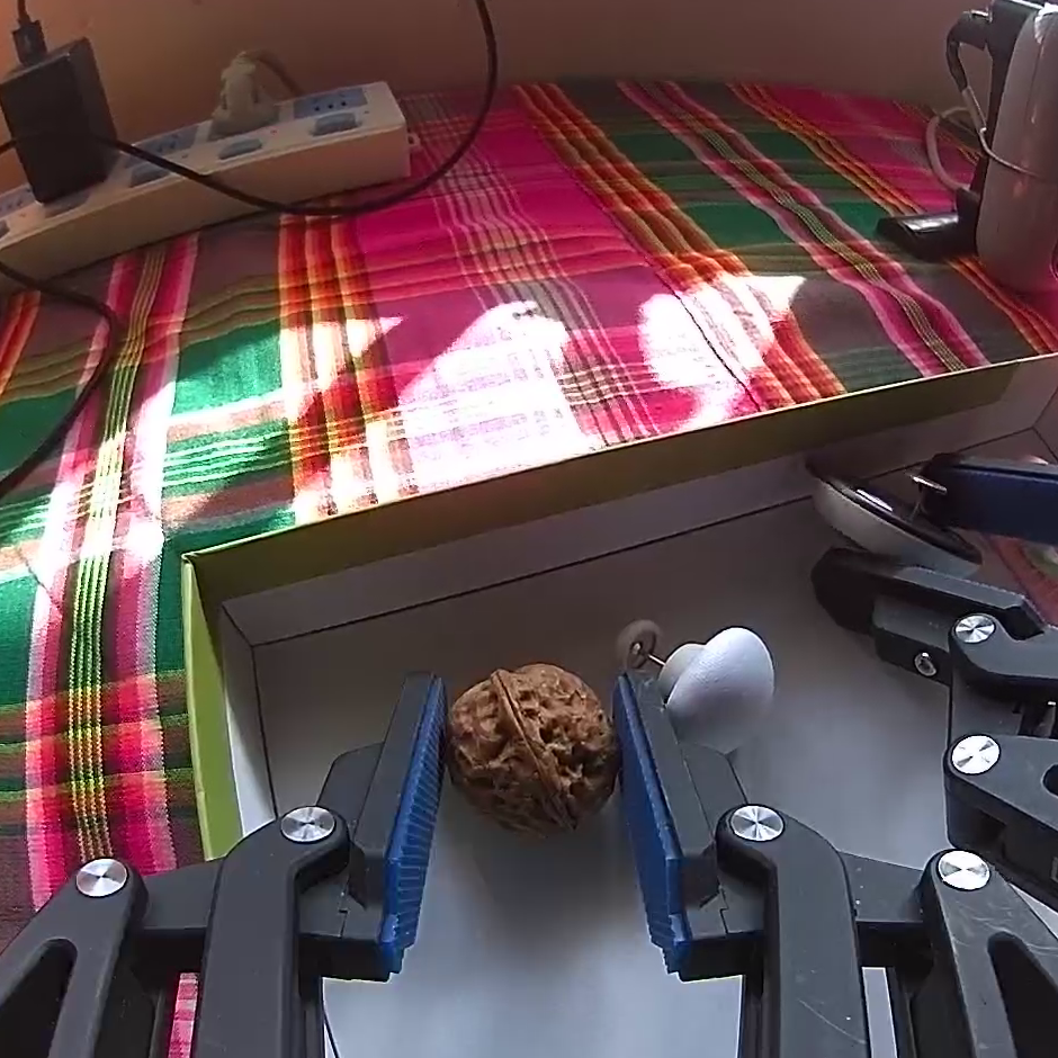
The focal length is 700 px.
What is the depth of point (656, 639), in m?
0.137
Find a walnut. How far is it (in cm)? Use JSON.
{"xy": [529, 737], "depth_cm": 10.5}
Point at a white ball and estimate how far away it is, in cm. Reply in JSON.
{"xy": [724, 687], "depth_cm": 11.2}
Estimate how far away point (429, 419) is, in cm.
18.1
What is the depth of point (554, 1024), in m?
0.096
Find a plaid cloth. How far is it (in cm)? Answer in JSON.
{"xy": [636, 260], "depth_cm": 23.1}
